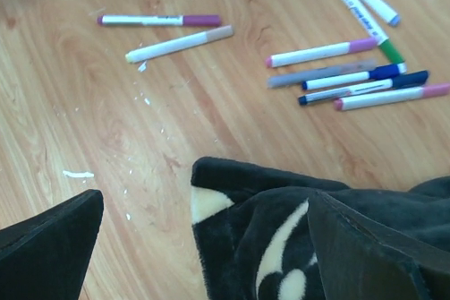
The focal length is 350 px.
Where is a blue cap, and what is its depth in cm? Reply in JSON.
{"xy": [419, 78], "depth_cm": 36.6}
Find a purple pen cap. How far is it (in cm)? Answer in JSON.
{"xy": [190, 20], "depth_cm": 39.4}
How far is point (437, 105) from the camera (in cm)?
37.0
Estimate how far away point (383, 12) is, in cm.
38.6
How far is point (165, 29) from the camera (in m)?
0.40
